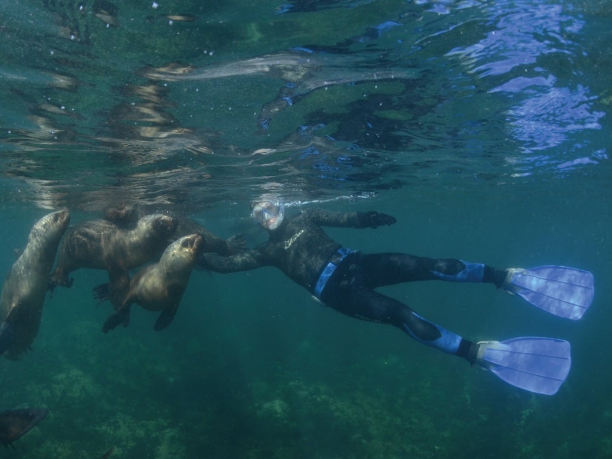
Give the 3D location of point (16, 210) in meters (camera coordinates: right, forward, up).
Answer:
(-18.71, 25.74, 1.24)

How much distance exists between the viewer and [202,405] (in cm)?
1477

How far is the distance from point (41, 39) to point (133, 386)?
45.6 ft

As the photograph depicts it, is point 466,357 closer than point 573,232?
Yes

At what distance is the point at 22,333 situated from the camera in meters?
8.48

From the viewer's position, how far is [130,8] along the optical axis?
602 centimetres

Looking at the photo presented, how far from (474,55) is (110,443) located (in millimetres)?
14058

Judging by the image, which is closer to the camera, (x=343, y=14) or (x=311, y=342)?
(x=343, y=14)

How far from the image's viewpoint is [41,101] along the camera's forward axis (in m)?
9.00

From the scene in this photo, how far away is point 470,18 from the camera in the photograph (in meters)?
7.23

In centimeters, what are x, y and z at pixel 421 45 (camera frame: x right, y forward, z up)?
(224, 790, 357)

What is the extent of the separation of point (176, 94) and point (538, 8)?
722cm

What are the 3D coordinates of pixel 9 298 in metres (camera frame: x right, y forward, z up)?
(-6.14, 8.24, -1.44)

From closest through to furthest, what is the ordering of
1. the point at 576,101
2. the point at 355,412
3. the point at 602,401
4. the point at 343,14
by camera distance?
the point at 343,14, the point at 576,101, the point at 355,412, the point at 602,401

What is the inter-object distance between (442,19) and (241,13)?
3.51m

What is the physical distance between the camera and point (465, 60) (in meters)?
8.72

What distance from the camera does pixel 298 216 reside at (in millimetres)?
10506

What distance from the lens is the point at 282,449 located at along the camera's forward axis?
11807mm

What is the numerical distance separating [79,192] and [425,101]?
51.4 ft

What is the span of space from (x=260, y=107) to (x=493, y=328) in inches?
1543

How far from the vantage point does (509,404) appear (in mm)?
16550

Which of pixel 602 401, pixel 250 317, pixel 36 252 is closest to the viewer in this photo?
pixel 36 252

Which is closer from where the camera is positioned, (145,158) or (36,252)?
(36,252)
